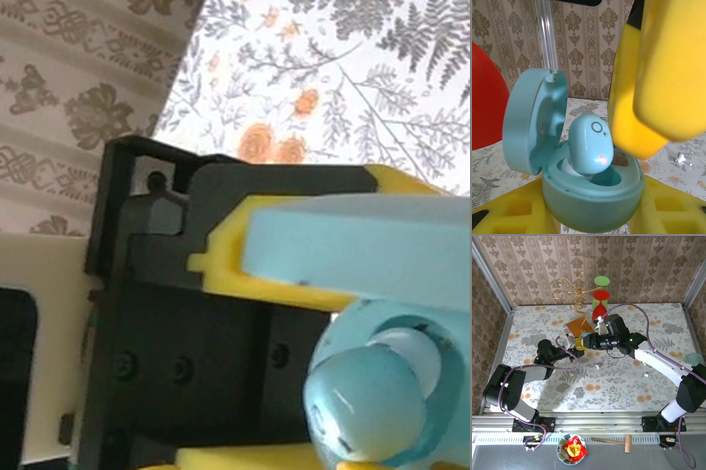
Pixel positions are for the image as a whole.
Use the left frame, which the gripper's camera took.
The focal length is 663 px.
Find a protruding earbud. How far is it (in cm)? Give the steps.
Position in the image: (369, 402)
Endpoints: (311, 430), (440, 370)
Size in pixels = √((440 - 311)² + (430 - 370)²) = 142 px
Real size ≈ 2.0 cm
Depth = focal length × real size / size in pixels = 663 × 2.0 / 142 = 9.3 cm
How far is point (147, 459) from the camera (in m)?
0.13
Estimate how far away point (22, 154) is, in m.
0.63
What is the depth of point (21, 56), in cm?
59.5
